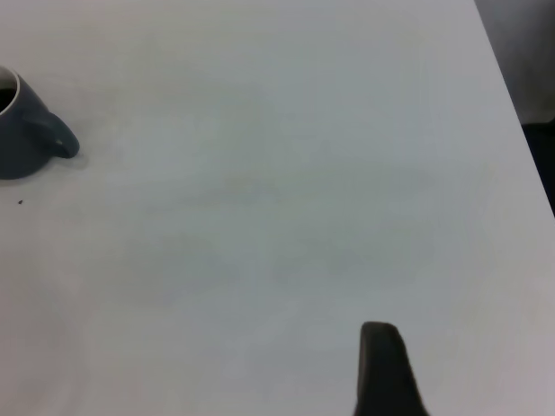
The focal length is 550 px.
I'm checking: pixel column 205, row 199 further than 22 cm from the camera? yes
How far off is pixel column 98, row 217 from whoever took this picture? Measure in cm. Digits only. 53.5
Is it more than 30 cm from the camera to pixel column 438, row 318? yes
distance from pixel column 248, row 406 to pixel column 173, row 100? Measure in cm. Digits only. 33.8
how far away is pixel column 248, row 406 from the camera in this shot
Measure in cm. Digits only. 44.6
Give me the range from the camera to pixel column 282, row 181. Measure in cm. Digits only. 55.5
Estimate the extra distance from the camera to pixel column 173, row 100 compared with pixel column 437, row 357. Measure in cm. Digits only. 14.4
